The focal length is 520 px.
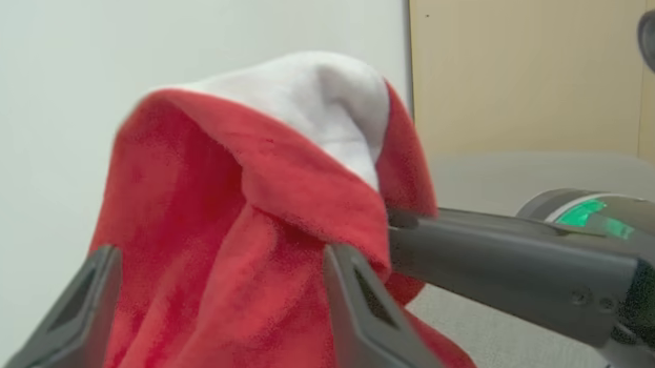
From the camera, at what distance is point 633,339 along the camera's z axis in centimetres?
15.0

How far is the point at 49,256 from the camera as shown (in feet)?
1.827

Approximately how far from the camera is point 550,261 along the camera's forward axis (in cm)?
15.5

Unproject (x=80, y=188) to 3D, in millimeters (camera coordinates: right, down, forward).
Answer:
(-306, 3, 602)

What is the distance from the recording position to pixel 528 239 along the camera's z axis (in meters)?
0.157

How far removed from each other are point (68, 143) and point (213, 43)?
32.0cm

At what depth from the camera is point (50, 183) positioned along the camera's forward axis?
0.565 meters

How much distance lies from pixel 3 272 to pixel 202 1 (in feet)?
1.680

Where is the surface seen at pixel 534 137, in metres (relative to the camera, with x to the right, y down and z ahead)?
(0.446, -0.097, 1.251)

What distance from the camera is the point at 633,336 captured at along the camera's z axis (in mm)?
149

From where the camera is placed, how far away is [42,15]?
568 mm

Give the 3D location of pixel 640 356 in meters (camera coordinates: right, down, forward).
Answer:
(0.083, 0.046, 0.148)

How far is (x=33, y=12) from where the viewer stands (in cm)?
55.6

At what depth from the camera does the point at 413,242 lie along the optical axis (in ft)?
0.535
